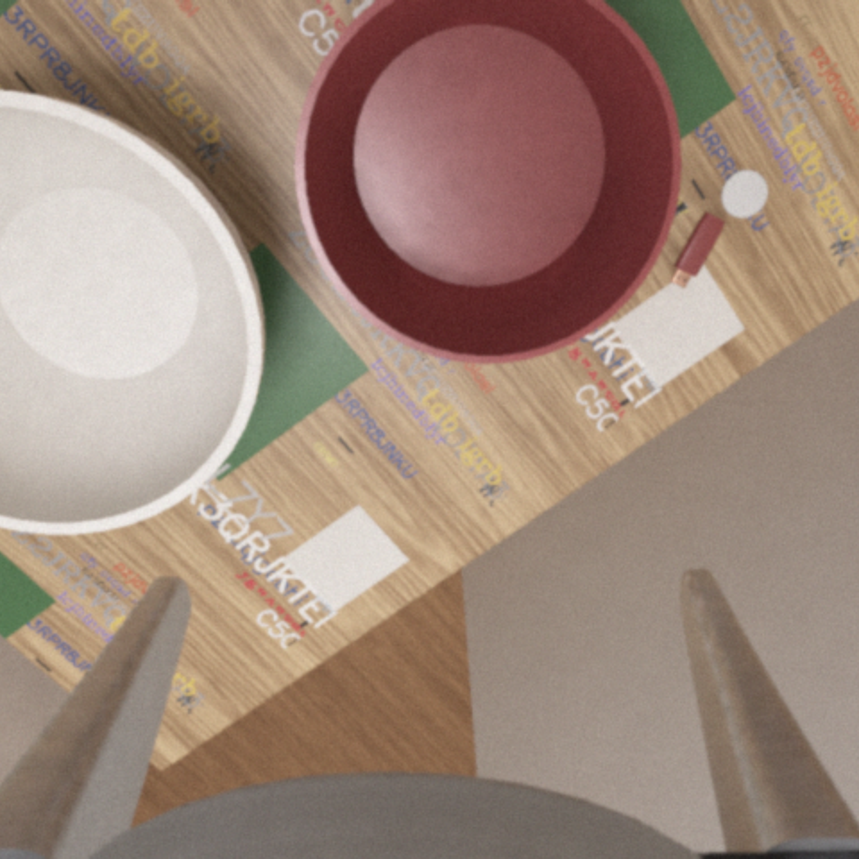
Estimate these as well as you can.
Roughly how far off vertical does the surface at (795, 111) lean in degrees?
90

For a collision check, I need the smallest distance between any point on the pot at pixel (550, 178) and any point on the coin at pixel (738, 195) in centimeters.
5

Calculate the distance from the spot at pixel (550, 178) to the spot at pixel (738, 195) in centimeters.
9

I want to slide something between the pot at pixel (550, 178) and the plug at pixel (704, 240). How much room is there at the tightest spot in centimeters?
4

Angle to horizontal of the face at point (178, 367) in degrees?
47

